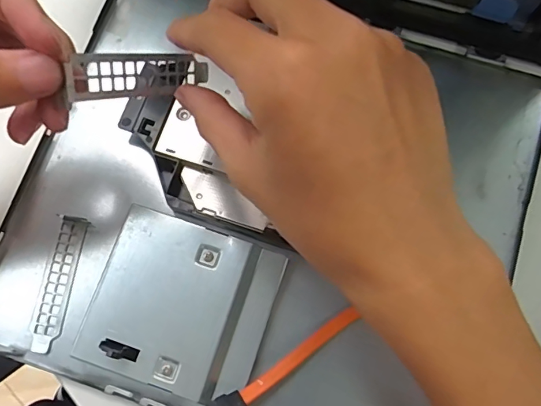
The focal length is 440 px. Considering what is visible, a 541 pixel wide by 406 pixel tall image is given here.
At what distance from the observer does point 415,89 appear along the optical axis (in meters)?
0.166

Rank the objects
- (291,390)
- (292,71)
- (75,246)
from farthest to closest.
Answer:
(75,246), (291,390), (292,71)

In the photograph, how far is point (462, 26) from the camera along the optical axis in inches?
11.63

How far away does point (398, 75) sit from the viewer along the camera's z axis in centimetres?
16.1

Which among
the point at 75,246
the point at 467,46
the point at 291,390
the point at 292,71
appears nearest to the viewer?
the point at 292,71

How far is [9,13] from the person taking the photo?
173 mm

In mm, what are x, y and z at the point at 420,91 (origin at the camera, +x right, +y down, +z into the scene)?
(54, -40, 167)

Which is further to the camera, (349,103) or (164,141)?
(164,141)

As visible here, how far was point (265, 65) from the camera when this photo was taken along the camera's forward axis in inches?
5.82

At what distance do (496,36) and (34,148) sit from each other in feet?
0.980

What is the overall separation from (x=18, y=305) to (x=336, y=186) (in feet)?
0.696

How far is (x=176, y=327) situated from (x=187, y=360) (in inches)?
0.76

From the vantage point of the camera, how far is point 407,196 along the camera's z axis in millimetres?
159

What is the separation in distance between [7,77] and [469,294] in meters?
0.195

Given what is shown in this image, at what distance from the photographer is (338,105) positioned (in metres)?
0.147

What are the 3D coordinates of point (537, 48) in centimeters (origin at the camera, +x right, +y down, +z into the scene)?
(16.8, -9.6, 29.5)

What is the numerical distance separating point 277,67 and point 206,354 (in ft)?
0.509

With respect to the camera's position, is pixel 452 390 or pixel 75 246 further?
pixel 75 246

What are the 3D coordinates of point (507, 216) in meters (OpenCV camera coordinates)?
(0.144, 0.009, 0.273)

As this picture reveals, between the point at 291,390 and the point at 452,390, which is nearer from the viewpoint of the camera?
the point at 452,390

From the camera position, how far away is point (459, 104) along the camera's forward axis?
299 mm

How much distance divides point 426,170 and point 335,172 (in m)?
0.038

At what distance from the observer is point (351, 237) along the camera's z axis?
157 millimetres
